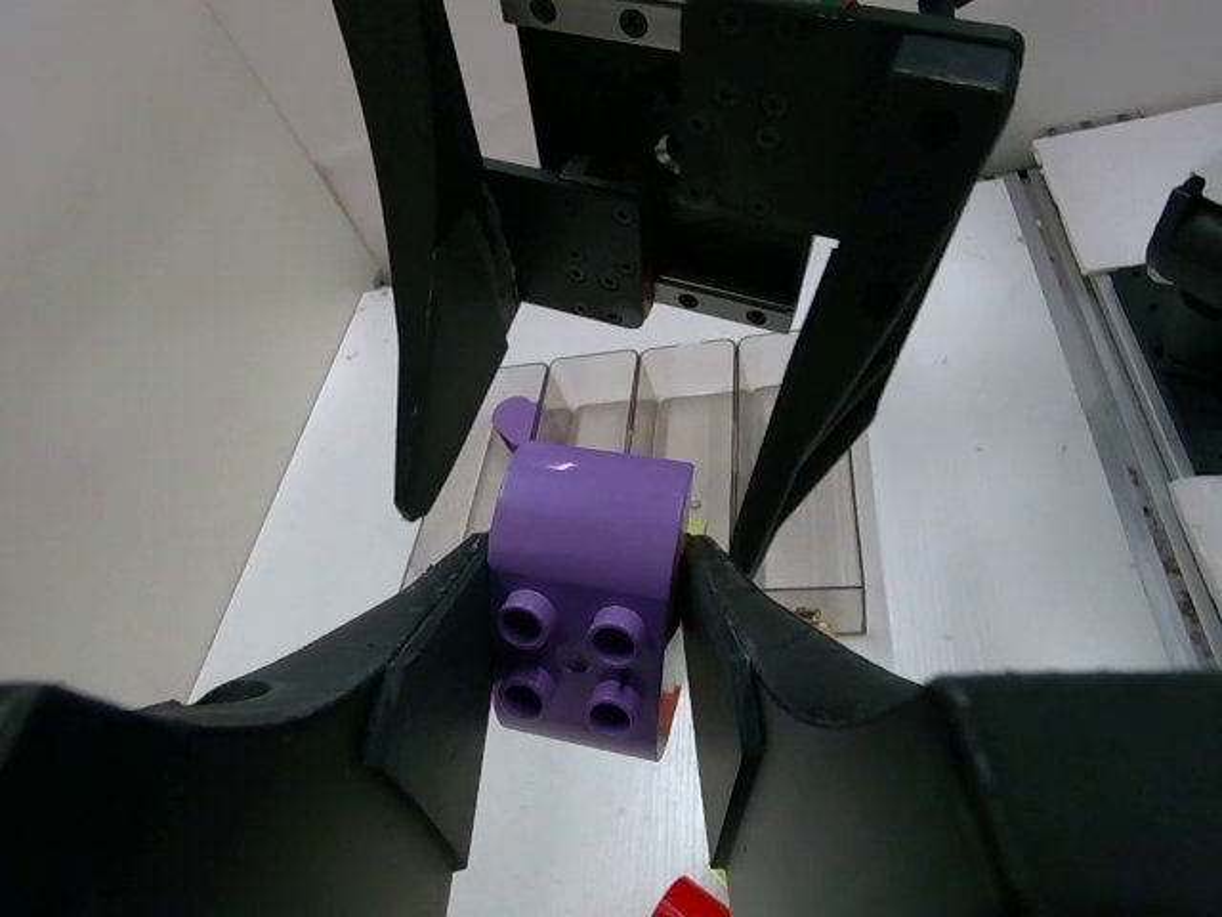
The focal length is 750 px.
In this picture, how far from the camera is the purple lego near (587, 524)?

approx. 12.3 cm

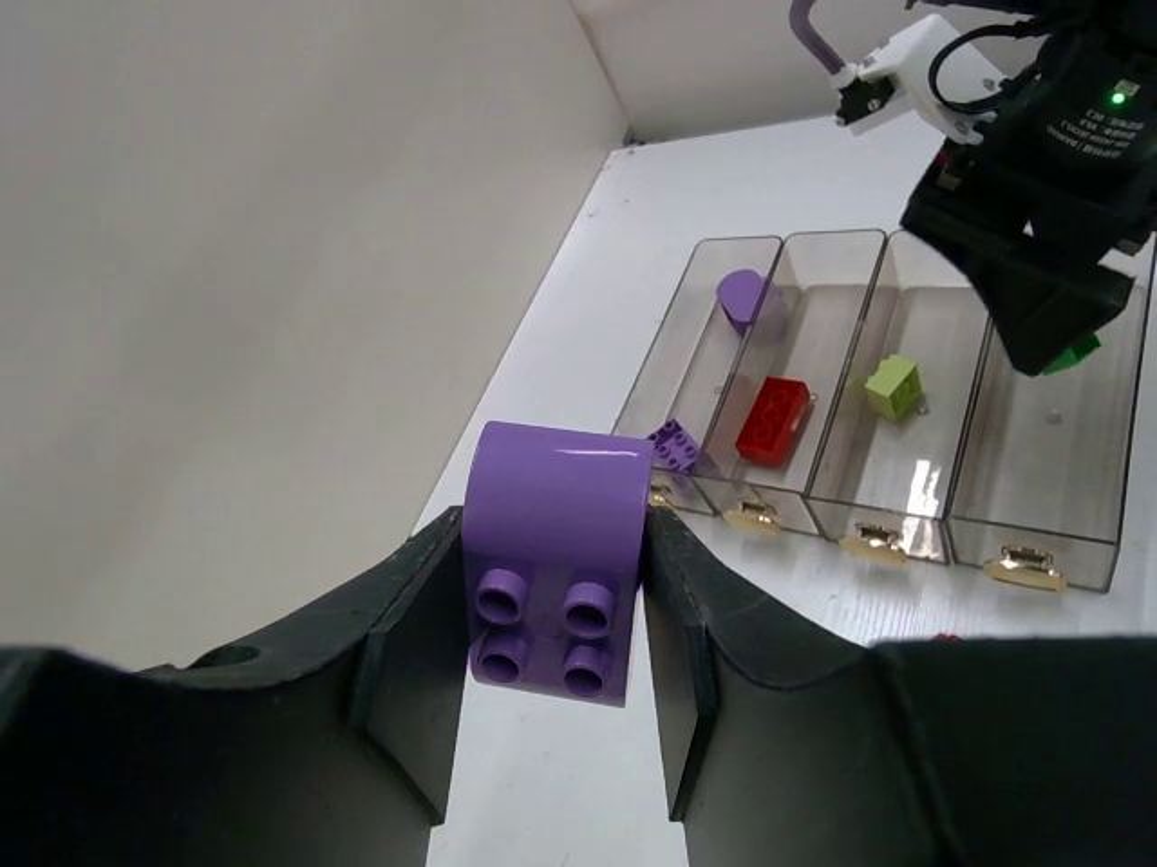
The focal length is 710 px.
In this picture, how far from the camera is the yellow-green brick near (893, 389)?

approx. 47.6 cm

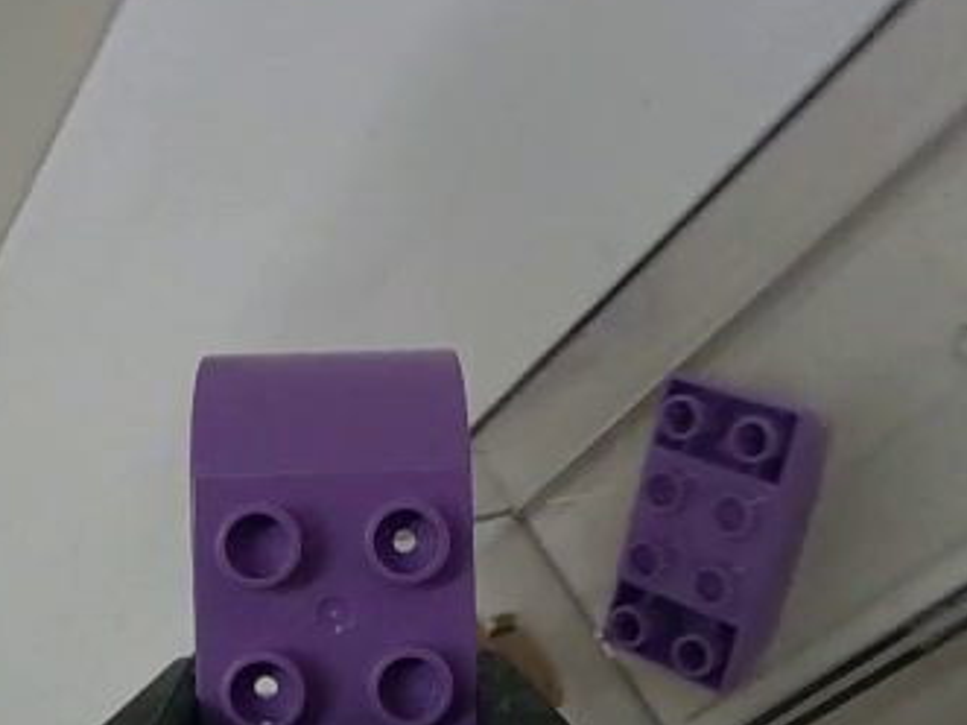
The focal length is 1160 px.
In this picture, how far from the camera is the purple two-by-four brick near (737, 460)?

approx. 24.0 cm

